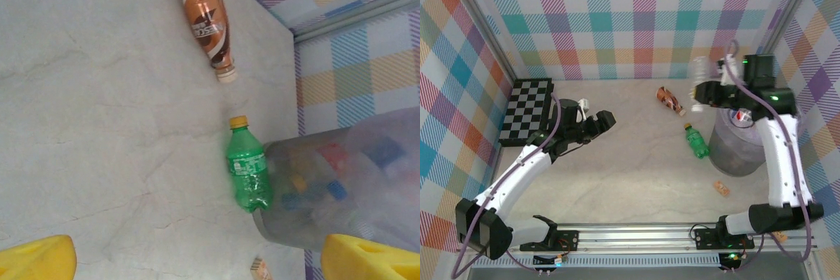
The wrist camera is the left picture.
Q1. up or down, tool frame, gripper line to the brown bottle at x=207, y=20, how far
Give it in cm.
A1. 5.3 cm up

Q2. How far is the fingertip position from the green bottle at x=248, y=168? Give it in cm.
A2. about 36.7 cm

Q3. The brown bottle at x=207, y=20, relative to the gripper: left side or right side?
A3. right

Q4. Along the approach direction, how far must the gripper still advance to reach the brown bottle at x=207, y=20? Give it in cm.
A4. about 39.0 cm

